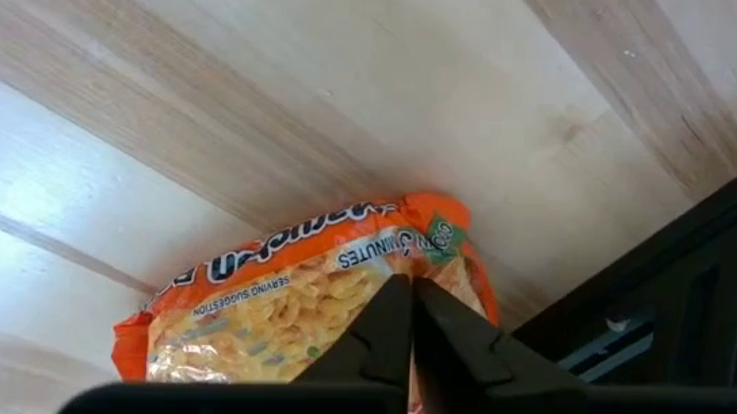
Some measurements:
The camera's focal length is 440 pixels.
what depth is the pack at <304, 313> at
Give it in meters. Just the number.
0.106

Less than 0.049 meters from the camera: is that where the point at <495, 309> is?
No.

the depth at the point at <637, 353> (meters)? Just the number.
0.133

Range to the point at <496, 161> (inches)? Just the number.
4.7

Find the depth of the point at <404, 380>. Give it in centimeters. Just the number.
5.9

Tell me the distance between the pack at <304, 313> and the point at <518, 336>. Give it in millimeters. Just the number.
88

